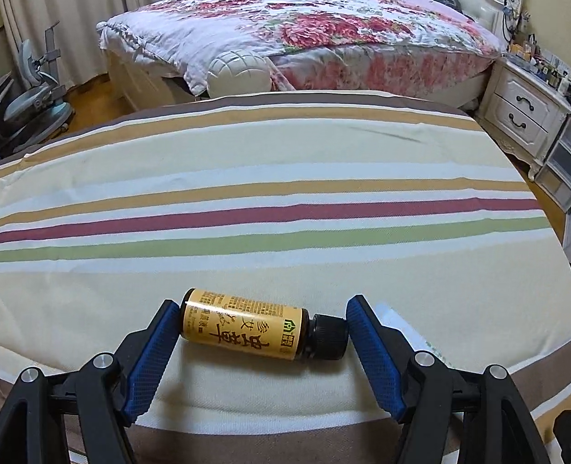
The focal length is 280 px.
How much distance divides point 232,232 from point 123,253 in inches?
2.72

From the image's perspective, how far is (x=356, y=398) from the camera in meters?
0.11

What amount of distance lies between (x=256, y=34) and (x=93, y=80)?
2467mm

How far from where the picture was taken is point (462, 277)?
141 mm

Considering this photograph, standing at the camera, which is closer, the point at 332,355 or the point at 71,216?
the point at 332,355

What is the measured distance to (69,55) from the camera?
1.49 metres

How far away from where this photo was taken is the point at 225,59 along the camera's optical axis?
32.0cm

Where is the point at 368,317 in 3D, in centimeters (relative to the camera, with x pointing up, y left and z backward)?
(-3.3, -3.2, -10.1)

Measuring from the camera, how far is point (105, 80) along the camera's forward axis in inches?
74.99

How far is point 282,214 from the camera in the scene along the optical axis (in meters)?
0.17

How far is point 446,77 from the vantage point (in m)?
0.79

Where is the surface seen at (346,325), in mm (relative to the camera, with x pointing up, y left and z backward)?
(-40, -27, -114)

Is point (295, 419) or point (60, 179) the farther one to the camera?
point (60, 179)

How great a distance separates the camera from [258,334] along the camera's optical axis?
0.351ft

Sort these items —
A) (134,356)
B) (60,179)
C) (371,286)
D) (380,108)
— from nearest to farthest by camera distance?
1. (134,356)
2. (371,286)
3. (60,179)
4. (380,108)

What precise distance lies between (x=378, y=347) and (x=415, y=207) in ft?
0.38

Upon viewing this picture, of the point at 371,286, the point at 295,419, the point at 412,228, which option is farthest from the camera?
the point at 412,228

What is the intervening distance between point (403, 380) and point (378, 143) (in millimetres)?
186

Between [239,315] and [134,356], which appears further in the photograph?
[239,315]

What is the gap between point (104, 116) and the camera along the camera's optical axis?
1.50 meters

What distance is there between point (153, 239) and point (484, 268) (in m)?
0.21

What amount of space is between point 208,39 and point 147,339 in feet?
1.57

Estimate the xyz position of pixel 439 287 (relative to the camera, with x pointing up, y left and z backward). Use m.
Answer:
(-0.031, -0.087, -0.139)
